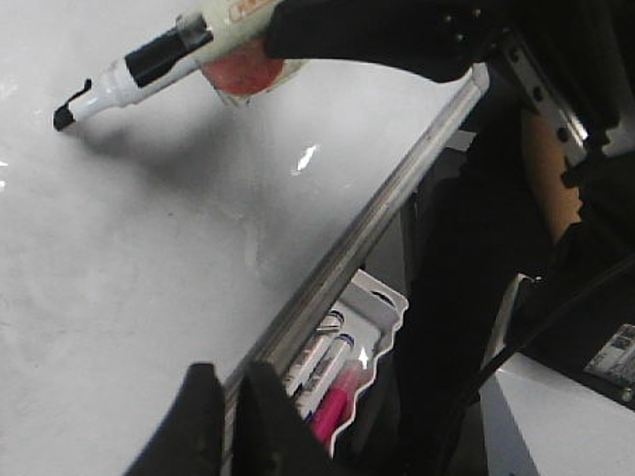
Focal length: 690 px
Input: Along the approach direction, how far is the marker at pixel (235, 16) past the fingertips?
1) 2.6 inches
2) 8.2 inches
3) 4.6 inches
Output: 3
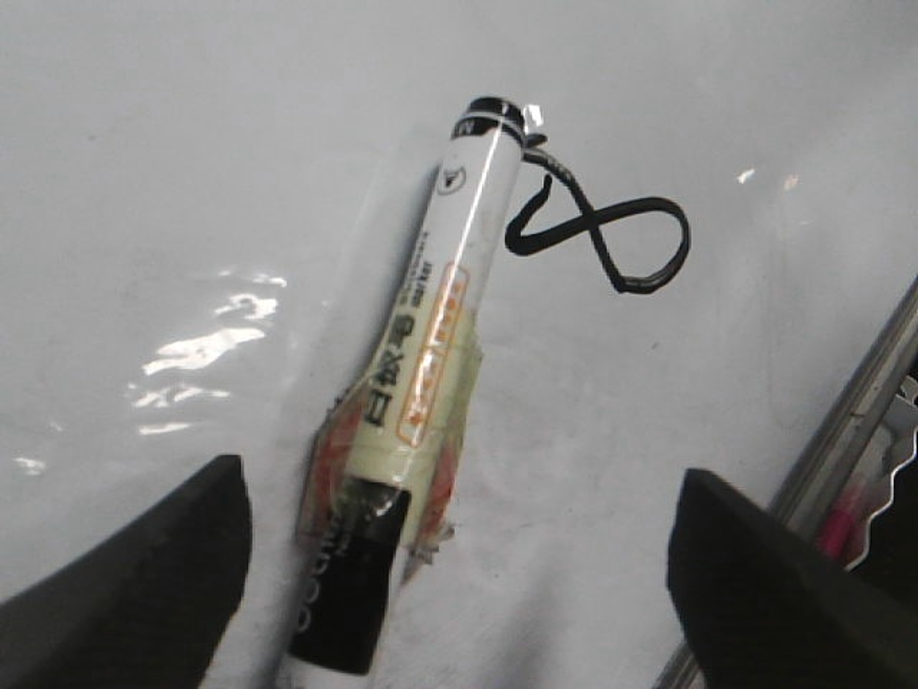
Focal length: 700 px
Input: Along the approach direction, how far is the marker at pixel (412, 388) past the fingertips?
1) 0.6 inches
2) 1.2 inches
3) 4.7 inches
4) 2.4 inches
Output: 1
